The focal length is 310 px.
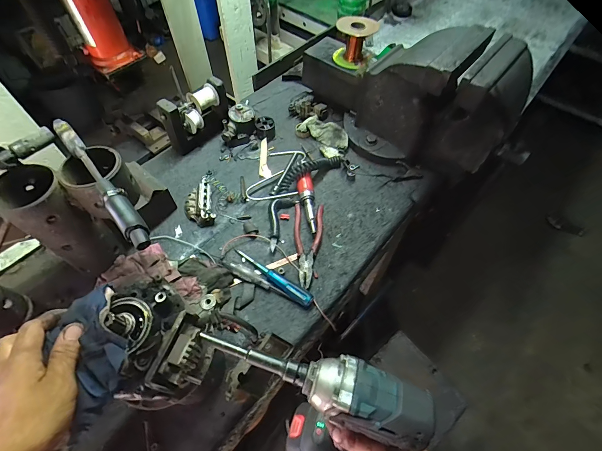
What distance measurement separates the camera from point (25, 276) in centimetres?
60.9

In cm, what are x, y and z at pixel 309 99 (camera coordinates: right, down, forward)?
(2.5, -37.4, 91.2)

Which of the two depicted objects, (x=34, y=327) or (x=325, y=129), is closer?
(x=34, y=327)

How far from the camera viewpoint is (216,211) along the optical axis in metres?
0.703

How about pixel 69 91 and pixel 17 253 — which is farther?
pixel 69 91

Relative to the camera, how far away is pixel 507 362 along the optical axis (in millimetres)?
1385

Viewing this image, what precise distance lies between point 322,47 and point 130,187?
2.015 feet

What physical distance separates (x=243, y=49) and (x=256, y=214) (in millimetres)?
611

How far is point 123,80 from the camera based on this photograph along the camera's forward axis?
7.687ft

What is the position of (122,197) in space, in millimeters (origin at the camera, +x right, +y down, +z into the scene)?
(-250, -39, 429)

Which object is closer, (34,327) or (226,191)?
(34,327)

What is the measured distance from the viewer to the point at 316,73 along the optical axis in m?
0.833

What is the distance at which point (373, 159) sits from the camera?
2.578 feet

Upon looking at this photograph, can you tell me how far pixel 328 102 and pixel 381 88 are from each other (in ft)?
0.717

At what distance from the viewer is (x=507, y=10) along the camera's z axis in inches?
48.12

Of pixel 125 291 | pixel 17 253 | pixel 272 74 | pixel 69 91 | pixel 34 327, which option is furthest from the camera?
pixel 69 91

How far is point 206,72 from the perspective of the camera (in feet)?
4.219

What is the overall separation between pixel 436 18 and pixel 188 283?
129.1 centimetres

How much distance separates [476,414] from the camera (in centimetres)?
121.7

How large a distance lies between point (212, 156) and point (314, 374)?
25.28 inches

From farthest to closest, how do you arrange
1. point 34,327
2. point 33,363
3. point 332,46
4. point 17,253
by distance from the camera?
1. point 332,46
2. point 17,253
3. point 34,327
4. point 33,363

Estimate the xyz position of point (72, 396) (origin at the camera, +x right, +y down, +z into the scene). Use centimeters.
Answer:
(-20.8, 15.6, 27.9)

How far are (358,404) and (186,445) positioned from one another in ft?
1.138
